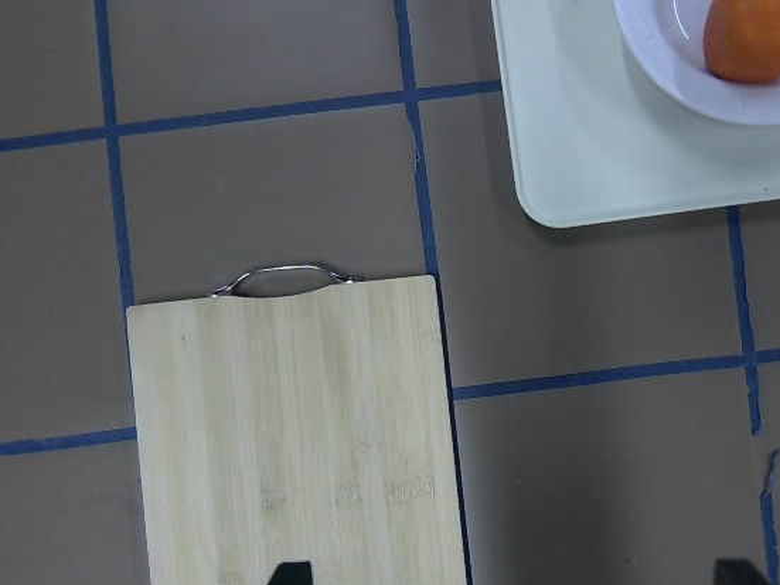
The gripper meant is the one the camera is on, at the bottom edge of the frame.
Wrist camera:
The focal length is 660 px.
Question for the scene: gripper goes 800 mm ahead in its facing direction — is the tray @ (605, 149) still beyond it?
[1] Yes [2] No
[2] No
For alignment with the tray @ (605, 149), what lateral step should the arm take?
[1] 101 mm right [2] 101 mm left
[1] 101 mm right
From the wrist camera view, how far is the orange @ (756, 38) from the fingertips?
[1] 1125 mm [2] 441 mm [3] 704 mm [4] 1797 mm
[2] 441 mm
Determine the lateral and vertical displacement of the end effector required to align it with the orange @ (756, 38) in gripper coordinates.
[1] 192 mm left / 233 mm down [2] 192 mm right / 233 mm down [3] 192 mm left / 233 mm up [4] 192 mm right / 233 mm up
[4] 192 mm right / 233 mm up
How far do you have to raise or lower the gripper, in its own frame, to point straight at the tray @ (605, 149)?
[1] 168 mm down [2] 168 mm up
[2] 168 mm up
